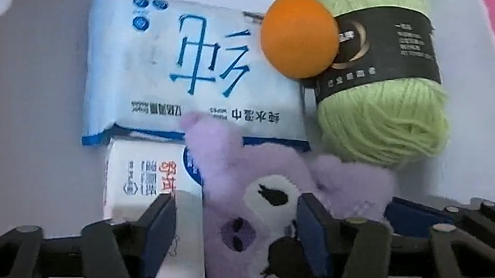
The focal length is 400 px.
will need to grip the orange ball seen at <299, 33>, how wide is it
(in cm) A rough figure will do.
4 centimeters

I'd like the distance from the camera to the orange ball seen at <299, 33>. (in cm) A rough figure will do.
19 centimeters

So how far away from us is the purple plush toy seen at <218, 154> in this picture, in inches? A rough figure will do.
7 inches

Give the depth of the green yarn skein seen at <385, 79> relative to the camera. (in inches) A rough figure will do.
7 inches

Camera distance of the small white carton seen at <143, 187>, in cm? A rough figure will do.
17 centimeters

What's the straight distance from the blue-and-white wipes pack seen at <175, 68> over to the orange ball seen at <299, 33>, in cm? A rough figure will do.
6 centimeters

